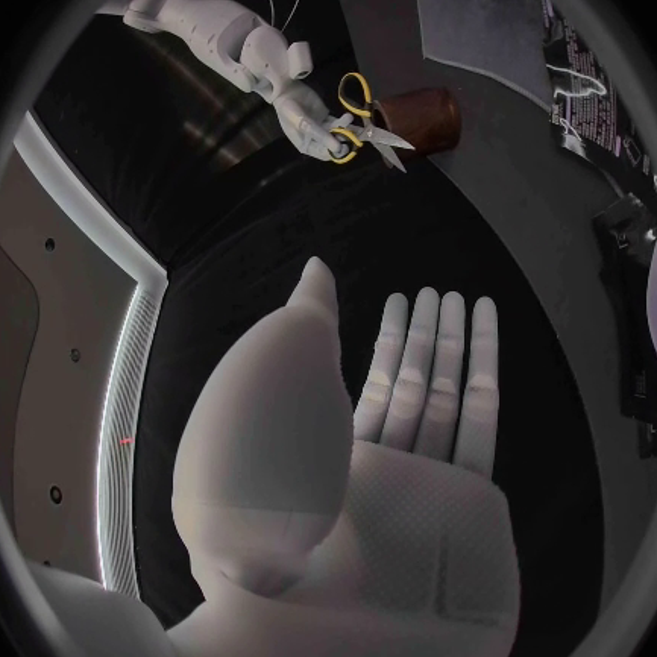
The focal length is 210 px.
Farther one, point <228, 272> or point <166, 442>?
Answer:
point <228, 272>
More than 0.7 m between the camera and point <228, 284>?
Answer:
Yes
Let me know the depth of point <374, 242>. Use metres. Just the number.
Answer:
0.773
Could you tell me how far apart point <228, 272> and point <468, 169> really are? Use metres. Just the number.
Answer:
1.130
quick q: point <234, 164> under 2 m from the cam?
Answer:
Yes
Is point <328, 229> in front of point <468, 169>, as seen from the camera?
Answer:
No
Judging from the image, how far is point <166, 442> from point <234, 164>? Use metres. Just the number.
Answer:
1.394
